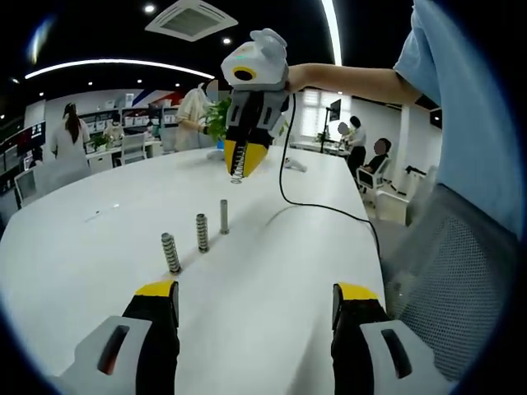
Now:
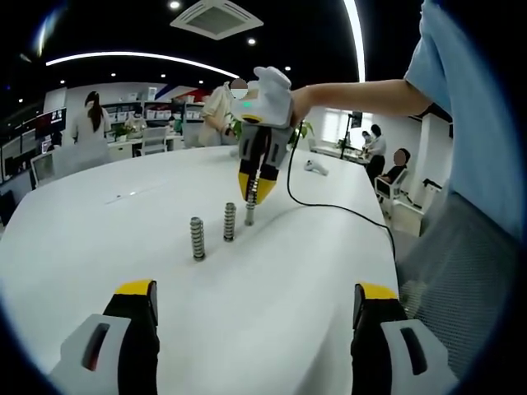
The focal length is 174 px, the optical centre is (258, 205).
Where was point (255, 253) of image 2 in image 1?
[231, 262]
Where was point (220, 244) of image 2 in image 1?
[196, 256]
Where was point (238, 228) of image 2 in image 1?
[212, 238]
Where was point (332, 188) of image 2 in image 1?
[312, 185]
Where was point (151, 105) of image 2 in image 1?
[129, 112]
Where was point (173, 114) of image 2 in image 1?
[151, 120]
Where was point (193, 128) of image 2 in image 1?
[171, 132]
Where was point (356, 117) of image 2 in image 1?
[335, 110]
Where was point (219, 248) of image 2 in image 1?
[195, 260]
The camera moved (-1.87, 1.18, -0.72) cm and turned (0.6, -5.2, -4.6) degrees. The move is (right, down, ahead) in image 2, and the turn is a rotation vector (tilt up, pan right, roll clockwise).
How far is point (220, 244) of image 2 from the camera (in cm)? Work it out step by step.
Match in image 1: (196, 256)
Lens distortion: too large to triangulate
Depth ≈ 24.0 cm
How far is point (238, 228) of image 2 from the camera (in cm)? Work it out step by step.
Match in image 1: (212, 238)
Lens distortion: small
With the camera's turn undone = (212, 238) rotated by (-0.6, 5.2, 4.6) degrees = (226, 236)
Shift in x = 226 - 238 = -12 px
Pixels from centre = 226 - 258 = -32 px
Depth = (focal length * move right - pixels from centre * move ahead) / shift = (174 * (-1.87) - (-32) * (-0.72)) / (-12) = (-325.38 - 23.04) / (-12) = -348.42 / (-12) = 29.0 cm
